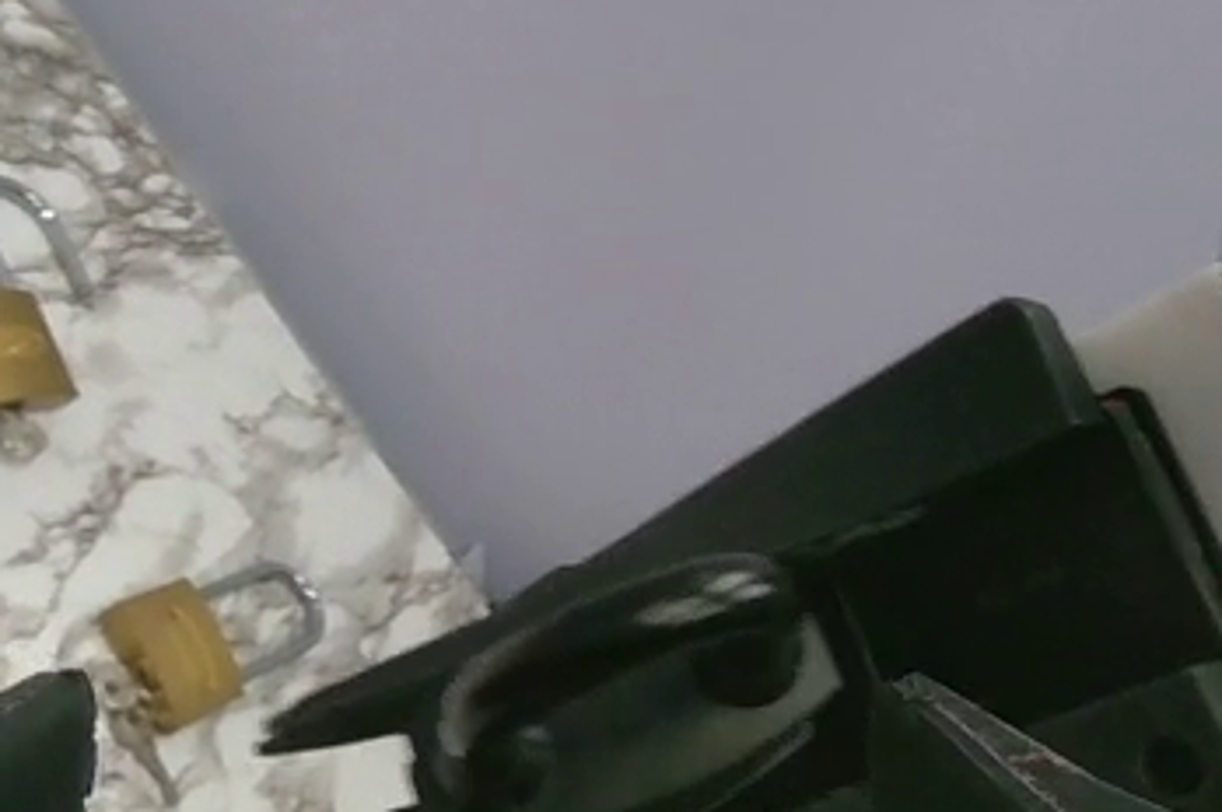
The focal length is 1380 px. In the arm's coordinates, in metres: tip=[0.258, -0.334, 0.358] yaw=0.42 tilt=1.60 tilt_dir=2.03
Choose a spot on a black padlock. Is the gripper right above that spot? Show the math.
Black padlock: at (614, 691)
Going straight down, the gripper lands: left of the picture
Error right in the picture ≈ 0.022 m
Error up in the picture ≈ 0.013 m
Picture right, in the arm's axes = (cos(yaw), sin(yaw)) = (cos(0.42), sin(0.42)) = (0.913, 0.408)
Picture up, in the arm's axes = (-sin(yaw), cos(yaw)) = (-0.408, 0.913)
Move = error right × picture right + error up × picture up = 0.022 × (0.913, 0.408) + 0.013 × (-0.408, 0.913) = (0.015, 0.021) m
Goal = tip + move = (0.258, -0.334) + (0.015, 0.021) = (0.273, -0.313) m
Distance to move = √(0.015² + 0.021²) = 0.026 m
Lined up (within 0.02 m)? 0.026 ≥ 0.02, so no
